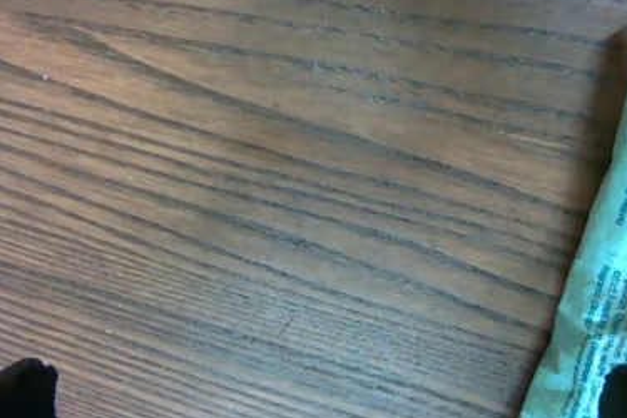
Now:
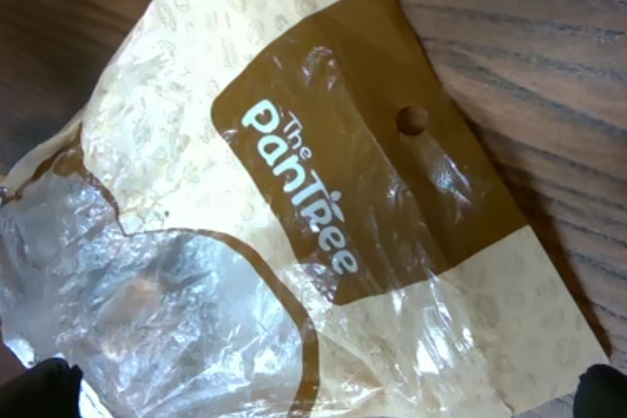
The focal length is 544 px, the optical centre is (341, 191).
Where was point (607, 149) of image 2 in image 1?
[217, 114]
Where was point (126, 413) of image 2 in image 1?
out of view
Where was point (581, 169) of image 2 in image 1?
[199, 134]
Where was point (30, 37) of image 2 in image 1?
out of view
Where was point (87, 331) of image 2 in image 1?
out of view
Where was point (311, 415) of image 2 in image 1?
out of view
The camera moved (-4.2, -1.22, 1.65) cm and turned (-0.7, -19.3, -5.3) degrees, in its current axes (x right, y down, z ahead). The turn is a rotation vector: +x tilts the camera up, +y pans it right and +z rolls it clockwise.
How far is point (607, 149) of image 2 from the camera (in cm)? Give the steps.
Match in image 1: (217, 114)
Lens distortion: small
Corrected for the turn = (217, 114) rotated by (0.7, 19.3, 5.3) degrees = (410, 106)
Disparity in x = 410 - 607 = -197 px
Pixels from centre = 410 - 341 = 69 px
Depth = (focal length · move right - pixels from centre · move ahead) / disparity = (544 · (-4.2) - 69 · 1.65) / (-197) = (-2284.8 - 113.85) / (-197) = -2398.65 / (-197) = 12.2 cm
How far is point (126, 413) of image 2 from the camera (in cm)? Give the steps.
Match in image 1: out of view, so can't triangulate
Estimated depth ≈ 18.5 cm
